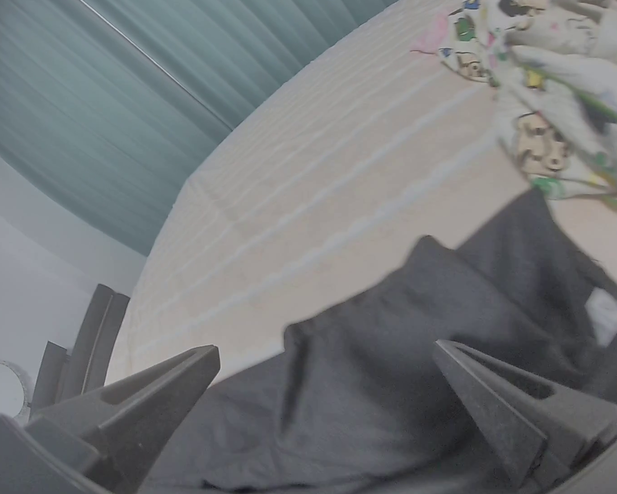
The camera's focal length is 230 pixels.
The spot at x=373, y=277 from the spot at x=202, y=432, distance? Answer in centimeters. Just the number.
21.9
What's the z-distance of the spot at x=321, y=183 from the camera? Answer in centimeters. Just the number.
27.9
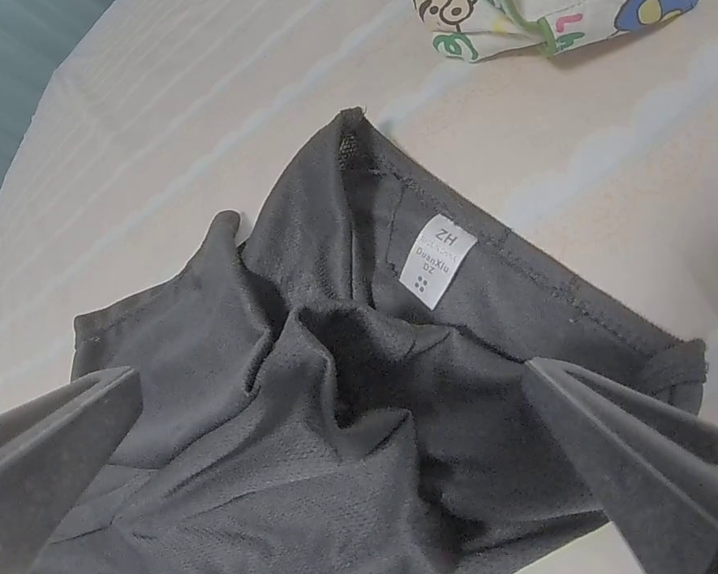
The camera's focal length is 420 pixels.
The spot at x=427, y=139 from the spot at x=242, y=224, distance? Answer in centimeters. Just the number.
11.3
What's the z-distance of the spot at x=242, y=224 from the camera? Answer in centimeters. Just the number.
22.8
